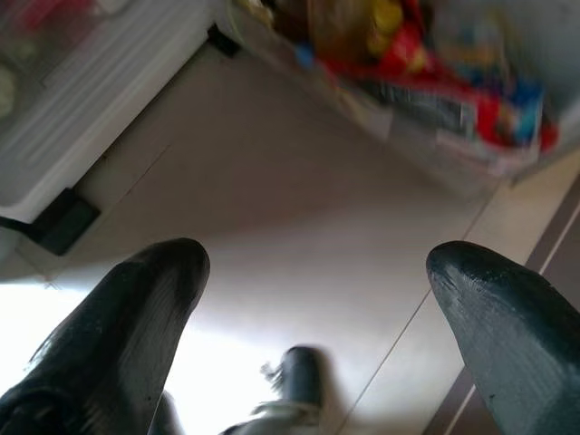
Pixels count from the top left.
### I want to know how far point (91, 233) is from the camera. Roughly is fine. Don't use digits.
seventy centimetres

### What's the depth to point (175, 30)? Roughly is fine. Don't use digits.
sixty-eight centimetres

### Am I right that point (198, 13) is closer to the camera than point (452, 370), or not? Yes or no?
no

